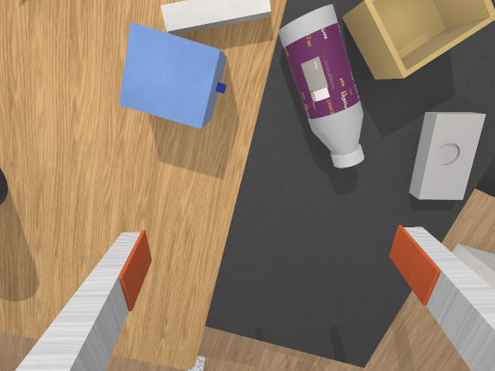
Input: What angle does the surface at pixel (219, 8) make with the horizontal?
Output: 0 degrees
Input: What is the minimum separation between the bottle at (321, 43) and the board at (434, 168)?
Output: 0.069 meters
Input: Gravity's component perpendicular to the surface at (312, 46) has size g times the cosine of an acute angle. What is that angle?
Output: 15 degrees
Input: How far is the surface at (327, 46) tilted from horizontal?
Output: 11 degrees
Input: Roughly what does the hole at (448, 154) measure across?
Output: 0.023 meters
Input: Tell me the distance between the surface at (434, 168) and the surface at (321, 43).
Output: 0.182 meters
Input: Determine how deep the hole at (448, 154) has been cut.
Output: 0.003 meters
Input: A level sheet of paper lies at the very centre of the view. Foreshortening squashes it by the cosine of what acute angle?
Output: 21 degrees
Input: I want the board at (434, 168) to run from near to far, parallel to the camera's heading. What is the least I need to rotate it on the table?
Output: 2 degrees
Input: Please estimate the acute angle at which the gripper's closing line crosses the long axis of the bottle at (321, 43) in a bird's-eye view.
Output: 68 degrees
